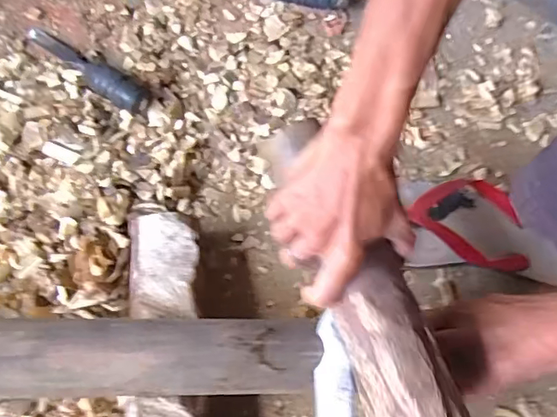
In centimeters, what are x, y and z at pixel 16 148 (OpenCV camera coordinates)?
(-29.5, -6.8, 57.5)

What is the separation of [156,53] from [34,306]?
1.059 ft

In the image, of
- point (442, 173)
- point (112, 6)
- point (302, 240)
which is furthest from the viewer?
point (112, 6)

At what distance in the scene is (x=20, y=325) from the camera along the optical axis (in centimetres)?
39.6

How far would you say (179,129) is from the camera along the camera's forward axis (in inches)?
23.25

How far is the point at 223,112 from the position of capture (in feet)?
1.997

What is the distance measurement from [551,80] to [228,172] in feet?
1.257

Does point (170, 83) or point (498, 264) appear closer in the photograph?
point (498, 264)

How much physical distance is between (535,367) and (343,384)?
14.8 cm

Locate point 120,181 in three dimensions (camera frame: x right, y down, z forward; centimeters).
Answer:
(-17.0, -2.9, 55.6)

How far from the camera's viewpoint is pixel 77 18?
2.124ft

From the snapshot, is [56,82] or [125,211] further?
[56,82]

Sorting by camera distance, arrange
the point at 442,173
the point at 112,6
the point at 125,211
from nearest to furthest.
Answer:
the point at 125,211 < the point at 442,173 < the point at 112,6

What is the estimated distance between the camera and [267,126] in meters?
0.599

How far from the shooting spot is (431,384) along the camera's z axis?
0.369m

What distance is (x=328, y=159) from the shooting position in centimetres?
36.3

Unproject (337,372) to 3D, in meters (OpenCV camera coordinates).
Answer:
(0.047, 0.132, 0.425)

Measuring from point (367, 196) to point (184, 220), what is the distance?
0.210 meters

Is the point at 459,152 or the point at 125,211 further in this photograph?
the point at 459,152

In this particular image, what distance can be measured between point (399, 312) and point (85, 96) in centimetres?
43.3

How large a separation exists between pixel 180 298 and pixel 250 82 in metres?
0.278

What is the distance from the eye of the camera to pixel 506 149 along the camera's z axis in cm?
59.8

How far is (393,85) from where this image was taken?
330mm
